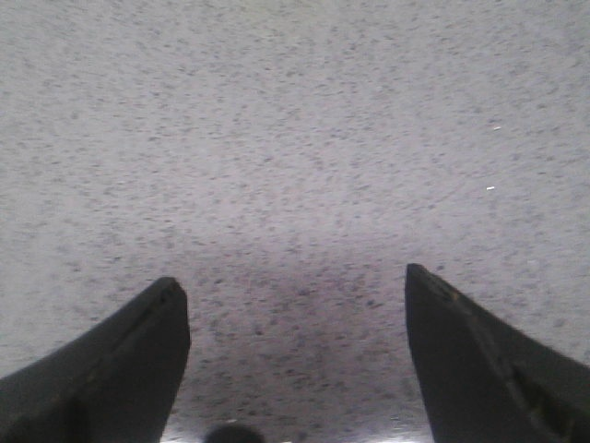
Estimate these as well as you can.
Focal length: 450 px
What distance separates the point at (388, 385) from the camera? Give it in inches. Estimated at 8.2 inches.
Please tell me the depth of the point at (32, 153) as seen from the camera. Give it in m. It's 0.245 meters away.
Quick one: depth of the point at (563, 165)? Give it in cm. Its depth is about 24.9 centimeters.
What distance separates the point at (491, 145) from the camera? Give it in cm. Estimated at 25.3 centimeters.
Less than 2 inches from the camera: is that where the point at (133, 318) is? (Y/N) N.
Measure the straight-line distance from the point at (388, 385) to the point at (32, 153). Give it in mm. About 216 millimeters apart.
